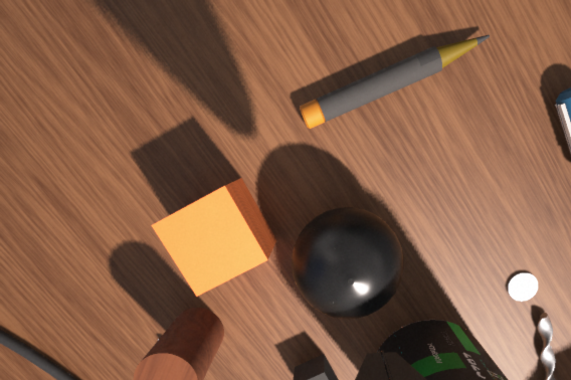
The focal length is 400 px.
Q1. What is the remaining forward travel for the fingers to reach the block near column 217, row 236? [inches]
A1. 2.5 in or so.

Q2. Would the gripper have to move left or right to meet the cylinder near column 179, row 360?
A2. Easy: left.

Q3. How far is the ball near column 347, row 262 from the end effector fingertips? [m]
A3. Roughly 0.054 m.

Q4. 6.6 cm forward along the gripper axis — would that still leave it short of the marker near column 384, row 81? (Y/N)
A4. Y

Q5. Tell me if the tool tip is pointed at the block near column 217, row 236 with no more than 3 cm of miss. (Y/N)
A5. N

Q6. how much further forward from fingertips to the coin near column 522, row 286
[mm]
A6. I'd say 104 mm.

